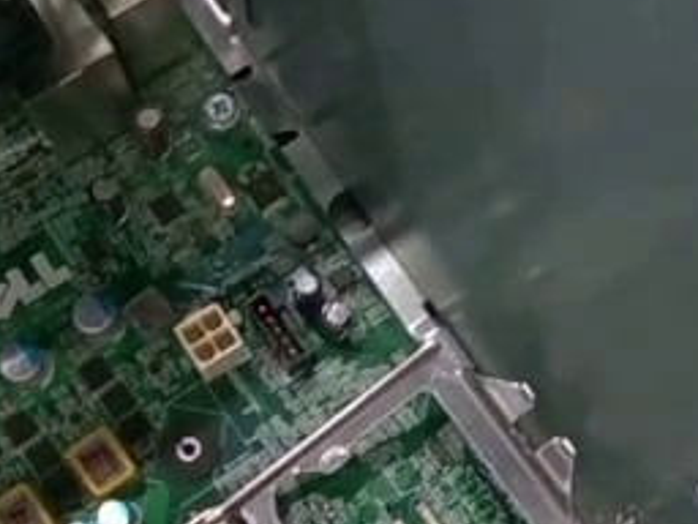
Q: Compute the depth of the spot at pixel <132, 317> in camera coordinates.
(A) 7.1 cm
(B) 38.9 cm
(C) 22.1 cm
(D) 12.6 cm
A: (C) 22.1 cm
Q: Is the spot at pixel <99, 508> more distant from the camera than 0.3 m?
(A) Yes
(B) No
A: (B) No
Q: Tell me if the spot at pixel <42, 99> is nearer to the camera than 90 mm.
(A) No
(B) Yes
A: (A) No
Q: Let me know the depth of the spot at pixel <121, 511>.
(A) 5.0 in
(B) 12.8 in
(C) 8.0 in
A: (C) 8.0 in
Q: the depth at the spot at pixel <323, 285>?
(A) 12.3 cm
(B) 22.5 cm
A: (B) 22.5 cm
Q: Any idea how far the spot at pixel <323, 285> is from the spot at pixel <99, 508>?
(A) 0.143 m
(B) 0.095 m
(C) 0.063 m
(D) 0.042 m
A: (C) 0.063 m
